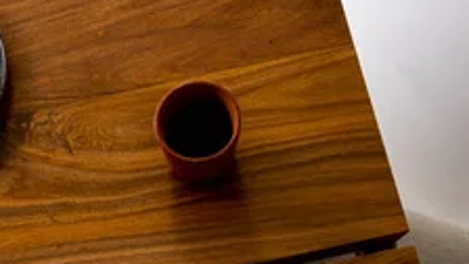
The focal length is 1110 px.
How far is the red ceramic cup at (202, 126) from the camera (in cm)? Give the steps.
Edges: (197, 80), (197, 184)
Physical span ~ 9.8 cm
Span in pixels = 184 - 80 = 104 px
Depth = focal length * physical span / span in pixels = 1110 * 9.8 / 104 = 104.6 cm
